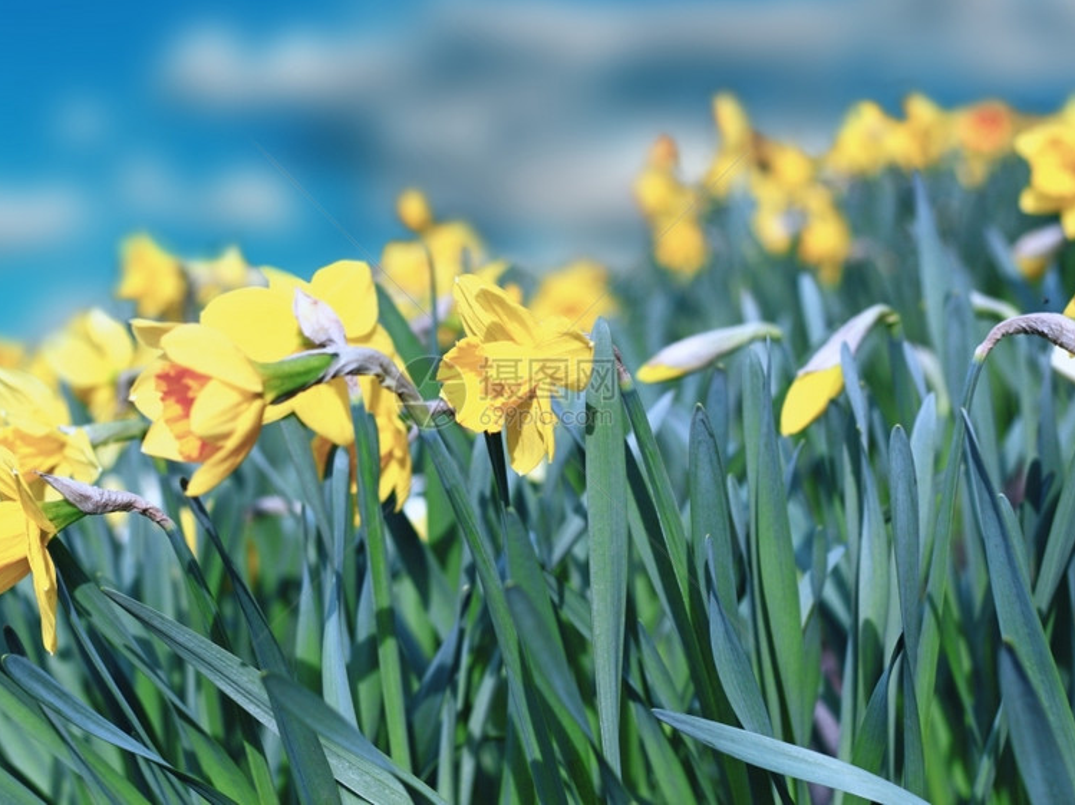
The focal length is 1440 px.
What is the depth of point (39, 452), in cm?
57.5
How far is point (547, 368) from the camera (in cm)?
46.2
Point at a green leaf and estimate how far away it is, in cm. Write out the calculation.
Position in the image: (607, 540)
Edge pixels: (599, 320), (616, 772)
Apparent size = √((616 − 599)² + (772 − 320)²) = 452 px
Real size ≈ 14.8 cm
Depth = focal length × real size / apparent size = 1440 × 14.8 / 452 = 47.2 cm
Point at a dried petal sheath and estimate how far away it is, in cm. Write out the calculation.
Position in the image: (106, 500)
Edge pixels: (39, 475), (174, 523)
Apparent size = √((174 − 39)² + (523 − 475)²) = 143 px
Real size ≈ 4.7 cm
Depth = focal length × real size / apparent size = 1440 × 4.7 / 143 = 47.3 cm
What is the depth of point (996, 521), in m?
0.465
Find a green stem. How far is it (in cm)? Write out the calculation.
Position in the image: (381, 586)
Edge pixels: (358, 399), (404, 769)
Apparent size = √((404 − 358)² + (769 − 399)²) = 373 px
Real size ≈ 13.6 cm
Depth = focal length × real size / apparent size = 1440 × 13.6 / 373 = 52.5 cm
